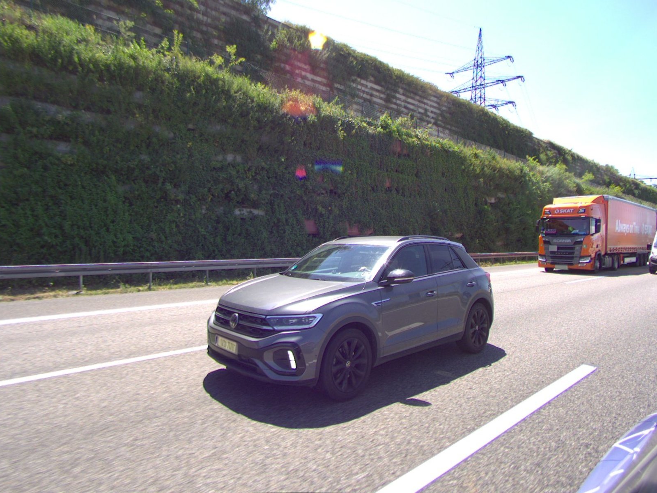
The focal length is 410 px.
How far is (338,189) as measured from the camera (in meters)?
22.9

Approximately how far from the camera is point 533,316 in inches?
327

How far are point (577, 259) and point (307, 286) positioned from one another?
21.2 metres

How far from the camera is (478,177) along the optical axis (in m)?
35.1

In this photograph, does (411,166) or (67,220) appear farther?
(411,166)

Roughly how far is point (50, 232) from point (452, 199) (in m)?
26.5

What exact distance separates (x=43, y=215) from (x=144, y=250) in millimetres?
3330

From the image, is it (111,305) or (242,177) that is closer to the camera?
(111,305)

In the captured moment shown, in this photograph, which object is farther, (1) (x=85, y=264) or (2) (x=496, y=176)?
(2) (x=496, y=176)

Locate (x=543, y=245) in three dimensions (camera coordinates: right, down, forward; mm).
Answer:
(11394, -59, 22565)

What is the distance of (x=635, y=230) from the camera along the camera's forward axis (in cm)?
2618

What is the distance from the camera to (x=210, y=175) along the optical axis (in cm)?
1737

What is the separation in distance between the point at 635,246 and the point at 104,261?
29.5 metres

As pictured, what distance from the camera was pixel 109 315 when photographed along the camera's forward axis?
7718mm

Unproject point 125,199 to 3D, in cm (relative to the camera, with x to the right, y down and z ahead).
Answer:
(-780, -172, 1513)

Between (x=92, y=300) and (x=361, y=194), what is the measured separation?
1712 cm

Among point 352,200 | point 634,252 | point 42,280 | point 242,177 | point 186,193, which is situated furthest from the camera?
point 634,252

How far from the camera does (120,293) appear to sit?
423 inches

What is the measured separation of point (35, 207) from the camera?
12.5 m

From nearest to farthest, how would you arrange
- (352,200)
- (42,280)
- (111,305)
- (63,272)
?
(111,305) < (63,272) < (42,280) < (352,200)

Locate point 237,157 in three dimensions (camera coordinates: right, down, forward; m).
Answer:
(-4.25, -4.02, 18.79)

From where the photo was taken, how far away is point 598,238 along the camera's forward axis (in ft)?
70.1

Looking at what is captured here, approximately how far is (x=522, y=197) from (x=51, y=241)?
38885 mm
